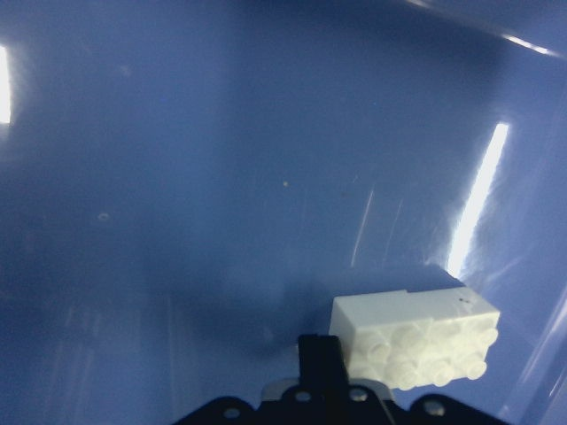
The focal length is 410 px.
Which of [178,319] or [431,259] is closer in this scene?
[178,319]

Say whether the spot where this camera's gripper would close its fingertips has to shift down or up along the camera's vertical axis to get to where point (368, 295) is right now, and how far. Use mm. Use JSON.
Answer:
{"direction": "up", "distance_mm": 26}

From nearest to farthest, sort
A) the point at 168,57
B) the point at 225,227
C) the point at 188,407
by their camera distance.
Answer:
the point at 168,57 → the point at 225,227 → the point at 188,407

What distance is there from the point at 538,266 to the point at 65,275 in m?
0.20

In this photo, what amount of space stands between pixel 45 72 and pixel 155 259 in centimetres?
6.0

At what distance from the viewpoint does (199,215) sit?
0.13m

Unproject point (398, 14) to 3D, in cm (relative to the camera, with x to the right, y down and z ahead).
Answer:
(3.4, -6.1, 12.4)

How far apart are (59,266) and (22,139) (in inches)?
1.50

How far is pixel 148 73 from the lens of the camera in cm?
11.0

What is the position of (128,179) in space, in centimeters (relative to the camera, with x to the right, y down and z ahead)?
(-4.5, -1.0, 11.8)

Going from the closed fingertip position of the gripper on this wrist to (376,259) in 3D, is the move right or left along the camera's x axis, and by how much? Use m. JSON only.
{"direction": "right", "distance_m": 0.023}

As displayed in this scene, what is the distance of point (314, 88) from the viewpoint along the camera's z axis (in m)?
0.12

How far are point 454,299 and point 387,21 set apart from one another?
0.11 meters

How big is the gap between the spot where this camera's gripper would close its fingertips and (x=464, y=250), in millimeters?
76

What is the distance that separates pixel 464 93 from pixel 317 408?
0.370ft

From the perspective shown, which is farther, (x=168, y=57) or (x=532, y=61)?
(x=532, y=61)

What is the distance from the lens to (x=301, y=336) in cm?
15.4

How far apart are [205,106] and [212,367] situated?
0.315 ft

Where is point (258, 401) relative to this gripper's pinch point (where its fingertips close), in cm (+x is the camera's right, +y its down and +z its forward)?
(-2.4, 1.9, 0.8)

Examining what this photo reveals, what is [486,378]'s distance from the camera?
8.36 inches

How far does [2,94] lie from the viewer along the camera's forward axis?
0.10m

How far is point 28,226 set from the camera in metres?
0.12

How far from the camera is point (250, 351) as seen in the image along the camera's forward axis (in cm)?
15.7

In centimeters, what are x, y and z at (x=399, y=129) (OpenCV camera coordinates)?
(3.9, -2.9, 14.0)

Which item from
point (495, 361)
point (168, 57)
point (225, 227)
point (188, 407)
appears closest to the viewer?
point (168, 57)

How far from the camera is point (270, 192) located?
0.13m

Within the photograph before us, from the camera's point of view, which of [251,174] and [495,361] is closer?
[251,174]
